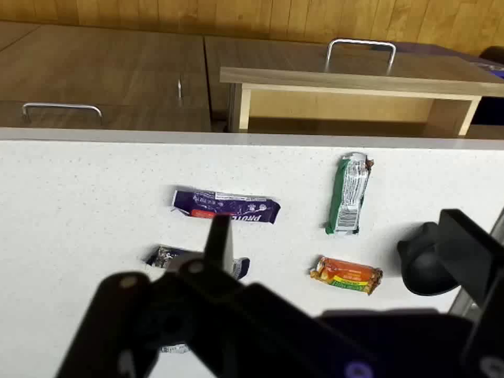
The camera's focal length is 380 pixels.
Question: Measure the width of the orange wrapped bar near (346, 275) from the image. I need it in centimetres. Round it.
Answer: about 5 centimetres

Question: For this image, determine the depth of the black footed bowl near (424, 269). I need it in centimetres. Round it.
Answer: about 60 centimetres

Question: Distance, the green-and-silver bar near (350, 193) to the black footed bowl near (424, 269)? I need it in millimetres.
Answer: about 193 millimetres

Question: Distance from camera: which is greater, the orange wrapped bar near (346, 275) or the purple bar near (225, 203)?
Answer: the orange wrapped bar

